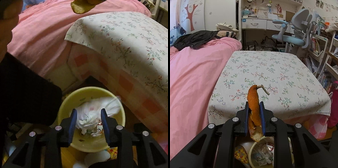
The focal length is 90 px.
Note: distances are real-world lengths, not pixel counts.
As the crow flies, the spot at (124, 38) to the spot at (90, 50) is 0.13 m.
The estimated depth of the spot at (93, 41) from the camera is 0.21 m.
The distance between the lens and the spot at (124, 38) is 0.15 m.
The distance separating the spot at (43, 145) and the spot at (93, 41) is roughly 0.23 m.
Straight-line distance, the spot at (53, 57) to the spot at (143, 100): 0.29 m.
